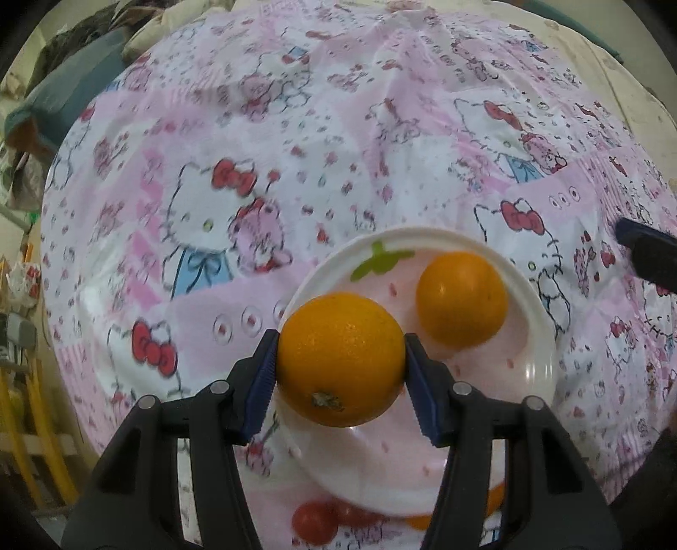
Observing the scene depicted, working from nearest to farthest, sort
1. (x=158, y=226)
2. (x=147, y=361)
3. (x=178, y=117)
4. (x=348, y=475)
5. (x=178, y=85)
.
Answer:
(x=348, y=475) → (x=147, y=361) → (x=158, y=226) → (x=178, y=117) → (x=178, y=85)

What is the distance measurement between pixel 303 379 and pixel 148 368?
0.14 metres

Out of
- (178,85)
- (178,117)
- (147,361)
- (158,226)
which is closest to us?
(147,361)

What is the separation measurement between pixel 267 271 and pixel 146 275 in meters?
0.10

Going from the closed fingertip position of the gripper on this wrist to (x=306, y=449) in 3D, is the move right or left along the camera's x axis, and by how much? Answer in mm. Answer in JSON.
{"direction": "left", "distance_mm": 19}

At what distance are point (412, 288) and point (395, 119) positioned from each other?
0.17 metres

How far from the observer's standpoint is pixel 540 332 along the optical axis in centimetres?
14.9

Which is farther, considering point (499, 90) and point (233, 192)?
point (499, 90)

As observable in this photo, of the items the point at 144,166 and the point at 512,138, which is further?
the point at 512,138

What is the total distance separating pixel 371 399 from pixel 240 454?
4.60 inches

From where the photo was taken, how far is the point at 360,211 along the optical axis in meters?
0.20

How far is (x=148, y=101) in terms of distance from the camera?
226 mm

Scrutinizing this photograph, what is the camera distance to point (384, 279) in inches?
7.33

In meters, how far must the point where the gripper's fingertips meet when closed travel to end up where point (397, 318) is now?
0.07

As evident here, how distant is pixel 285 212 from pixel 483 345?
0.18 m

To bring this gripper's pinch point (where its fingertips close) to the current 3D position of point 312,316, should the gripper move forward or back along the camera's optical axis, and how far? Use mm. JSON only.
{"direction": "back", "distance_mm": 28}

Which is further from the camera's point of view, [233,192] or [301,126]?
[301,126]

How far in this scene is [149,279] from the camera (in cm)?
16.7

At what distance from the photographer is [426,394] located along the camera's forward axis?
0.08 m

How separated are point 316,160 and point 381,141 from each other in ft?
0.20

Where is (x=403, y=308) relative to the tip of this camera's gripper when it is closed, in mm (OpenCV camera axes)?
(46, -8, 52)

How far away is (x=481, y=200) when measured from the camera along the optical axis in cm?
20.2

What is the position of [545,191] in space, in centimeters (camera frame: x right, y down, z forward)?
(21.5, -8.4, 20.1)

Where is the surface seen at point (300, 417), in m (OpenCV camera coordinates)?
(-0.024, 0.088, 0.139)

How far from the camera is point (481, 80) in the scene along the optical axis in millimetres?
254

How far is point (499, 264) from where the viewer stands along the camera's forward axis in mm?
173

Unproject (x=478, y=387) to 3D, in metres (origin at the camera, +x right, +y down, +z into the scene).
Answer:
(0.101, 0.084, 0.158)
